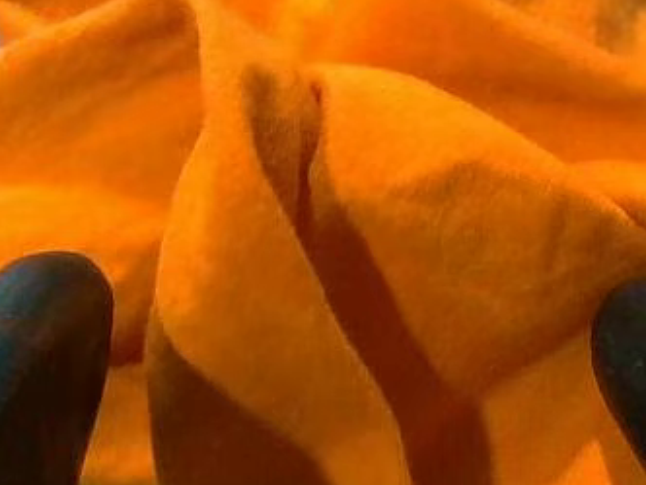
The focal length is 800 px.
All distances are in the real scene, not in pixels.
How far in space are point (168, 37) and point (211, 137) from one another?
0.029 metres

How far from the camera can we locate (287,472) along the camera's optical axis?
0.096 m

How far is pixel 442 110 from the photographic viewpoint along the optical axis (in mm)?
103

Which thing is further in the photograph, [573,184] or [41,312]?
[573,184]

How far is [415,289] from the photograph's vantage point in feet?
0.341

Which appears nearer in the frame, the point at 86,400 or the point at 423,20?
the point at 86,400

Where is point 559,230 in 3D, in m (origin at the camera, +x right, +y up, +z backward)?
(0.030, 0.001, -0.101)

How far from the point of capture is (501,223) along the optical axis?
10.1 centimetres

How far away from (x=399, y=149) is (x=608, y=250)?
30mm

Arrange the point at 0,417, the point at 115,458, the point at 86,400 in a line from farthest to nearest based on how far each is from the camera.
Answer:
the point at 115,458, the point at 86,400, the point at 0,417

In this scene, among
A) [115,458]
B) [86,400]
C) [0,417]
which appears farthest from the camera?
[115,458]

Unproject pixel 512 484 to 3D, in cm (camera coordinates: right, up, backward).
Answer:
(2.5, -3.2, -10.7)

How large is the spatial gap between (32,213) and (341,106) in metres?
0.046

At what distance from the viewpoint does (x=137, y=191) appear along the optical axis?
0.369ft

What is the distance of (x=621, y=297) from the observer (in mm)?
98

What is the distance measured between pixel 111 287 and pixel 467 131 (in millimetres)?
50

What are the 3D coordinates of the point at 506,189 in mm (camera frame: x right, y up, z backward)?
(23, 7, -100)

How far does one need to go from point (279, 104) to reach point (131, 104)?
0.026 metres

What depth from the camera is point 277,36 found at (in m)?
0.135

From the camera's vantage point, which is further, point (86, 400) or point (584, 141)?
point (584, 141)

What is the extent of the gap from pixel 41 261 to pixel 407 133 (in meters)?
0.047

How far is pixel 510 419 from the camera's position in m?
0.108

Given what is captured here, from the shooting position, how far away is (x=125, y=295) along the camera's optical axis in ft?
0.345
